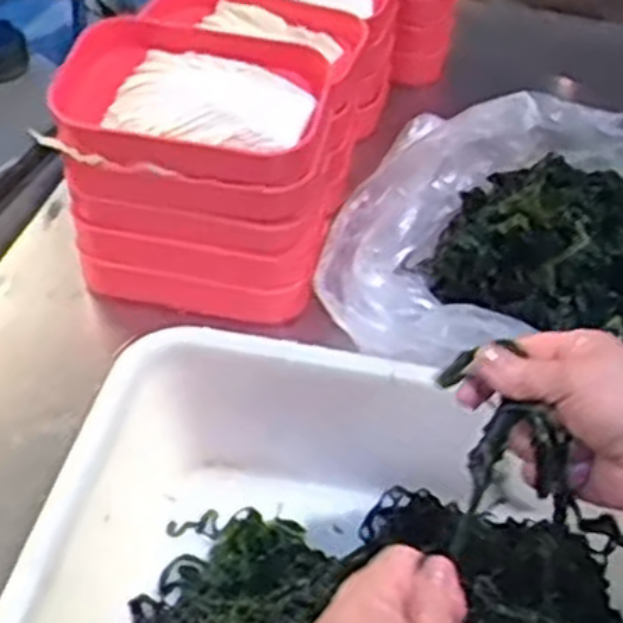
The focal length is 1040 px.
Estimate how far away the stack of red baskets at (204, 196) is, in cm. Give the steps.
Opposite edges: (34, 139), (353, 139)
Physical size ≈ 24.3 cm
Apparent size = 353 - 34 = 319 px
Depth = focal length · physical size / apparent size = 1040 · 24.3 / 319 = 79.2 cm
